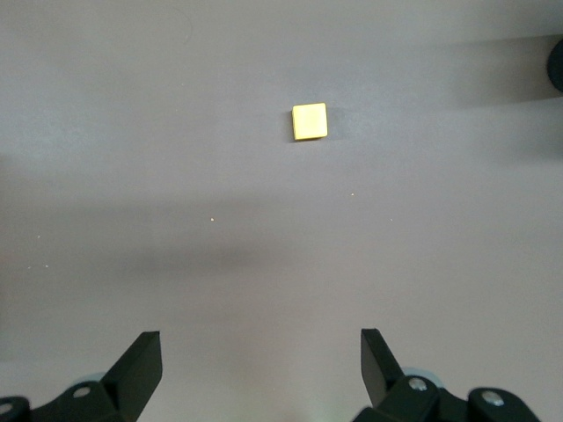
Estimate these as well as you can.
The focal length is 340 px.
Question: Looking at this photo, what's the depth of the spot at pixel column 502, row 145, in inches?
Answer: 22.0

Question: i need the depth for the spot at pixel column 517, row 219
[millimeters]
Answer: 579

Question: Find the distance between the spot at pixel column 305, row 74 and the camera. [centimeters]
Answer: 54.8

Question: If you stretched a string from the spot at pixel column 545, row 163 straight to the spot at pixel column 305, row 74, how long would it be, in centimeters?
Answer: 42.7

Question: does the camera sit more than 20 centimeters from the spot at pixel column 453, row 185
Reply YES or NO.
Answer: YES

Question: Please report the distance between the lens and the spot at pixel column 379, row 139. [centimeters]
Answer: 56.2

